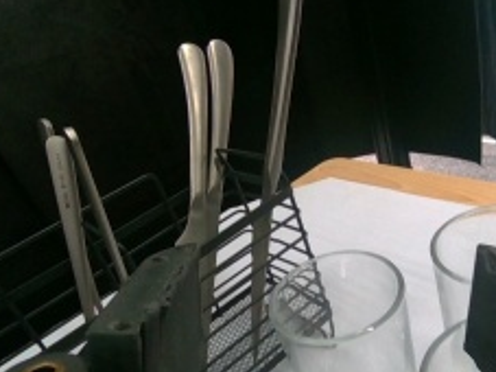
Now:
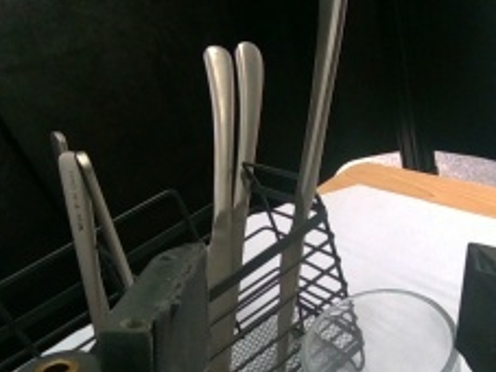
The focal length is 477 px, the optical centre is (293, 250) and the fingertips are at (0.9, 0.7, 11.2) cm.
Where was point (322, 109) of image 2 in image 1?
[284, 93]
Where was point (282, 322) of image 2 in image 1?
[255, 290]
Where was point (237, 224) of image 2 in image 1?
[211, 206]
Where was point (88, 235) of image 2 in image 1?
[74, 213]
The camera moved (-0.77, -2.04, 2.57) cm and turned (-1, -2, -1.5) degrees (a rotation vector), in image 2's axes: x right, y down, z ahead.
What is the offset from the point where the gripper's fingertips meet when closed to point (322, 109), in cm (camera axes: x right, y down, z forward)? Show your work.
Match in image 1: (284, 93)
Lens distortion: small
Corrected for the turn = (284, 93) rotated by (1, 2, 1.5) degrees = (305, 84)
Disparity in y = 84 - 109 = -25 px
Pixels from centre = 84 - 250 = -166 px
Depth = (focal length × move down - pixels from centre × move ahead) / disparity = (477 × (-2.04) - (-166) × 2.57) / (-25) = (-973.08 - (-426.62)) / (-25) = -546.46 / (-25) = 21.9 cm
Right of the camera = (x - centre x) × depth / focal length = (322 - 293) × 21.9 / 477 = 1.3 cm
Down from the camera = (y - centre y) × depth / focal length = (109 - 250) × 21.9 / 477 = -6.5 cm
Offset = (right, down, depth) - fingertips = (1.3, -6.5, 21.9) - (0.9, 0.7, 11.2) = (0.4, -7.2, 10.7) cm
Is that point where the fingertips would close? no
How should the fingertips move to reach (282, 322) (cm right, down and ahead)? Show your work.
Match in image 1: (255, 290)
Lens distortion: small
Corrected for the turn = (255, 290) rotated by (1, 2, 1.5) degrees = (271, 281)
Disparity in y = 281 - 322 = -41 px
Pixels from centre = 281 - 250 = 31 px
Depth = (focal length × move down - pixels from centre × move ahead) / disparity = (477 × (-2.04) - 31 × 2.57) / (-41) = (-973.08 - 79.67) / (-41) = -1052.75 / (-41) = 25.7 cm
Right of the camera = (x - centre x) × depth / focal length = (282 - 293) × 25.7 / 477 = -0.6 cm
Down from the camera = (y - centre y) × depth / focal length = (322 - 250) × 25.7 / 477 = 3.9 cm
Offset = (right, down, depth) - fingertips = (-0.6, 3.9, 25.7) - (0.9, 0.7, 11.2) = (-1.5, 3.2, 14.5) cm
Is that point where the fingertips would close? no
